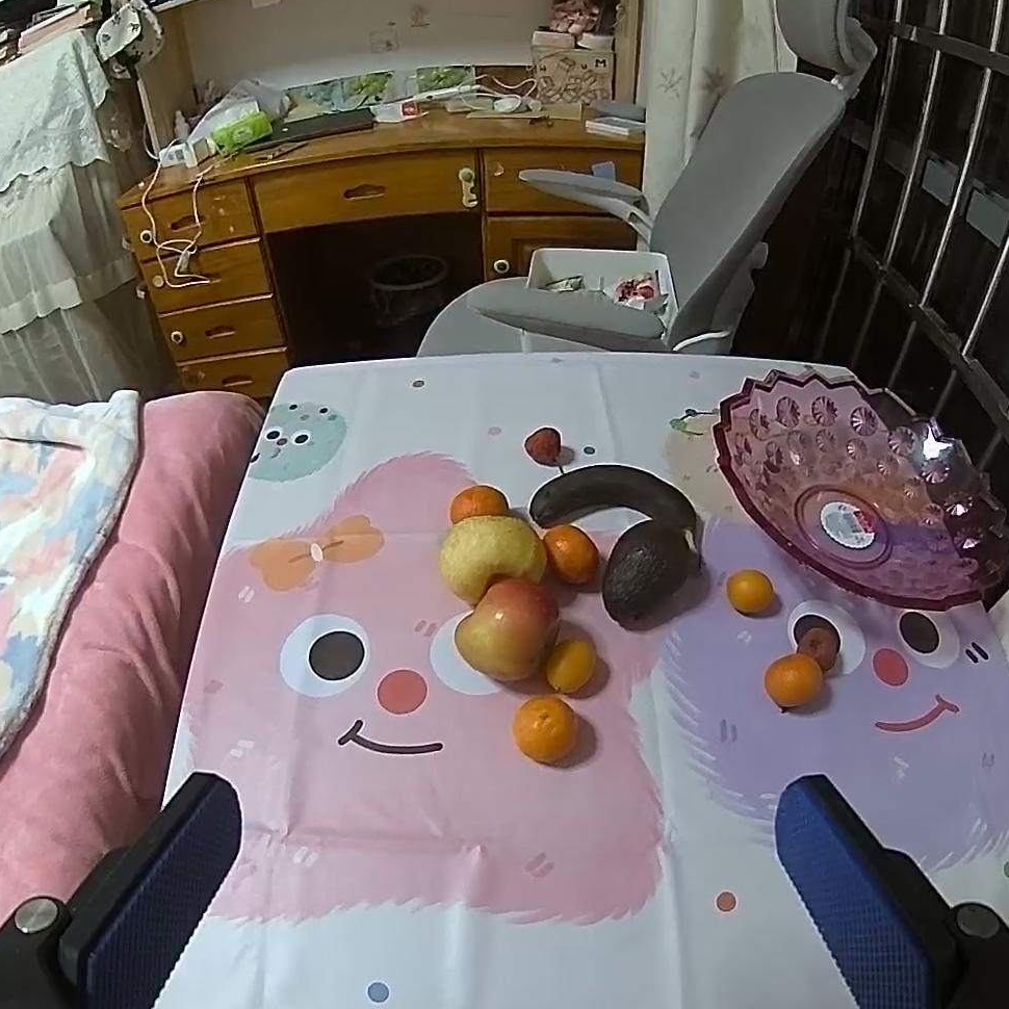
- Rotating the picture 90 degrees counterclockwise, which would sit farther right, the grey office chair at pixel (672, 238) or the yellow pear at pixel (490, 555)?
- the yellow pear
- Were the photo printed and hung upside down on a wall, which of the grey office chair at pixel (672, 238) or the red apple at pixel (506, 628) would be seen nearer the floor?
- the grey office chair
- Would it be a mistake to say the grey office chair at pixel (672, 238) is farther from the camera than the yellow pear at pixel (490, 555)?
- no
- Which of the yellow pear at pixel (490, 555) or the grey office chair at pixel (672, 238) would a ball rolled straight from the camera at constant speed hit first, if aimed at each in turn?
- the yellow pear
